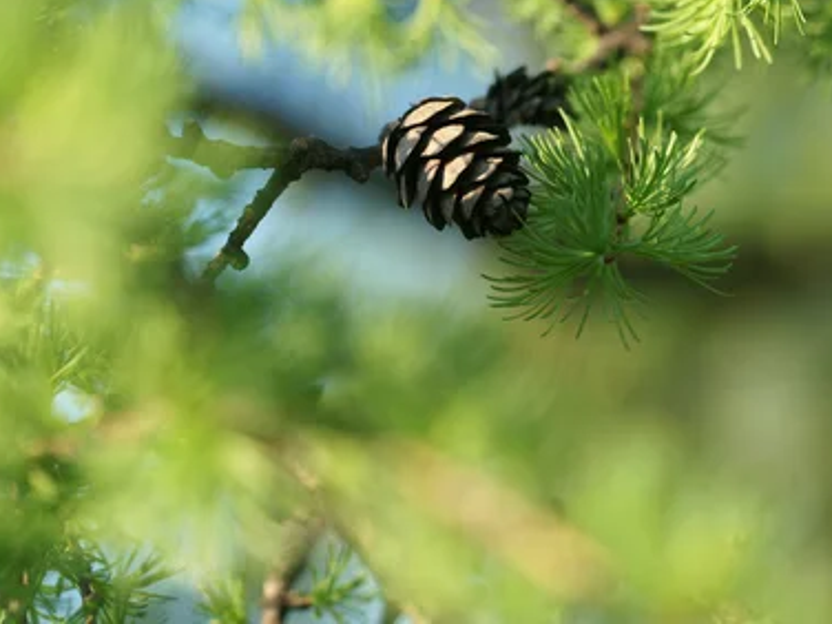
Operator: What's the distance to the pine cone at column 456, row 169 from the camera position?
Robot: 33.4 centimeters
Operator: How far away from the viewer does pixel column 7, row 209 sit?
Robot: 24.7 centimeters
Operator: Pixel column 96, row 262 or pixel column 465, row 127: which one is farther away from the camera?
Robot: pixel column 465, row 127
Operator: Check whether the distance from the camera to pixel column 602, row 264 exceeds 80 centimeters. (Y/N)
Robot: N
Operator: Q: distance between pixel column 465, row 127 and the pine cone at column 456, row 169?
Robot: 1.0 centimeters
